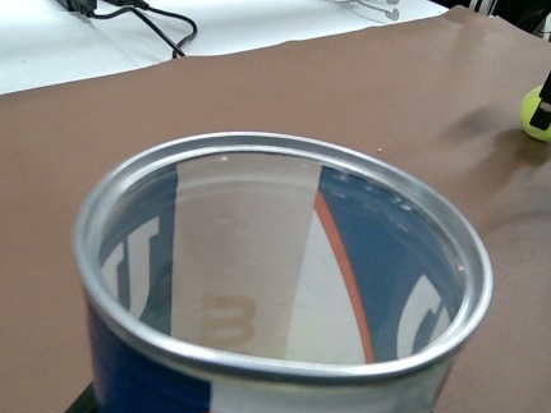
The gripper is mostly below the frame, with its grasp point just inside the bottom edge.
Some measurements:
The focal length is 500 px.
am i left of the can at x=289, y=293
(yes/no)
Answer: Yes
